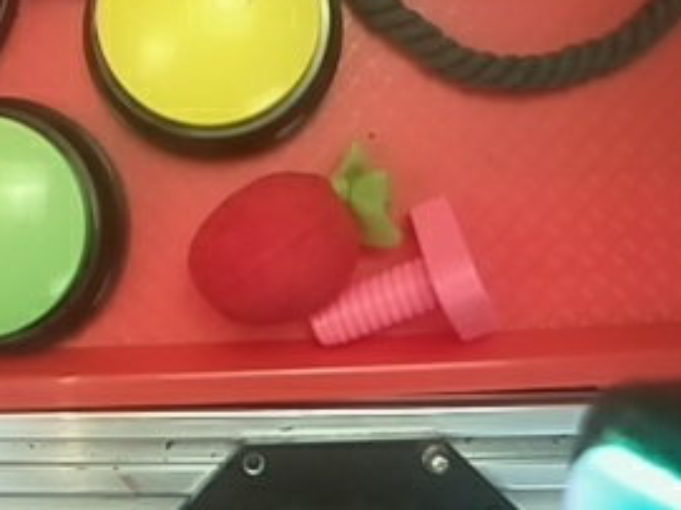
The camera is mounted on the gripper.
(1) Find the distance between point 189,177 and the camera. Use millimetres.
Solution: 286 mm.
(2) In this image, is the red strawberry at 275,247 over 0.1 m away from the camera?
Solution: Yes.
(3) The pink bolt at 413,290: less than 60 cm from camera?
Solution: Yes.
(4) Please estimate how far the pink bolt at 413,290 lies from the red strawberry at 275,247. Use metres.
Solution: 0.049 m.
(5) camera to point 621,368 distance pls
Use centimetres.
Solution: 28.9 cm.
